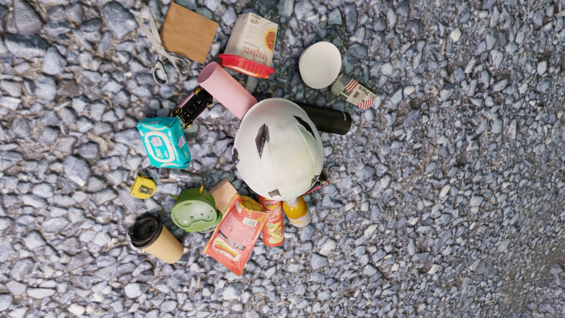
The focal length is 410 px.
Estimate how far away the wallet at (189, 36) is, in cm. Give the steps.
Edges: (163, 23), (212, 42)
Real span ≈ 11.6 cm
Apparent span = √((212 − 163)² + (42 − 23)²) = 53 px
Depth = focal length × real span / apparent span = 410 × 11.6 / 53 = 89.7 cm
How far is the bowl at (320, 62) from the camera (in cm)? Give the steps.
Edges: (320, 41), (320, 88)
Real span ≈ 12.1 cm
Apparent span = 88 − 41 = 47 px
Depth = focal length × real span / apparent span = 410 × 12.1 / 47 = 105.6 cm
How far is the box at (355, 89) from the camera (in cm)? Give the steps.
Edges: (333, 81), (373, 103)
Real span ≈ 12.8 cm
Apparent span = √((373 − 333)² + (103 − 81)²) = 46 px
Depth = focal length × real span / apparent span = 410 × 12.8 / 46 = 114.1 cm
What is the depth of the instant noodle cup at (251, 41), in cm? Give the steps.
Edges: (261, 16), (241, 73)
Real span ≈ 13.8 cm
Apparent span = √((261 − 241)² + (73 − 16)²) = 60 px
Depth = focal length × real span / apparent span = 410 × 13.8 / 60 = 94.3 cm
